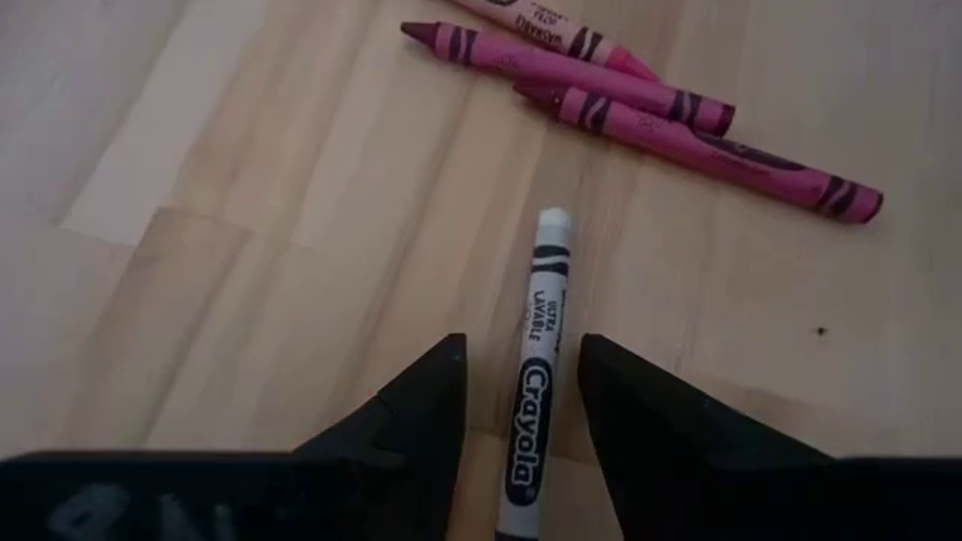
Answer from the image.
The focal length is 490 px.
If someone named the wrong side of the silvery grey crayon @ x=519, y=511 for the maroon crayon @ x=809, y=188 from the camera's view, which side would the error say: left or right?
Left
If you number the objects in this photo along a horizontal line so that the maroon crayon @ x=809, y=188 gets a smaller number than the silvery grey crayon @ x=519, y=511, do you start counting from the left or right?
Right
